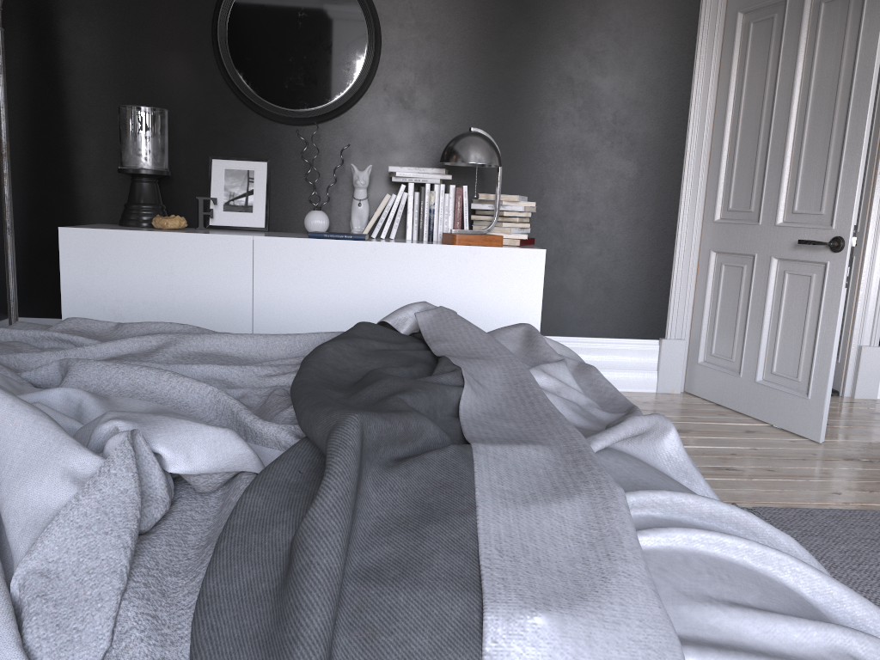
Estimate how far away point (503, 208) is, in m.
4.231
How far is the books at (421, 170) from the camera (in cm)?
420.1
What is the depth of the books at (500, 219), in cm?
426.0
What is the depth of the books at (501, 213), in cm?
424.6
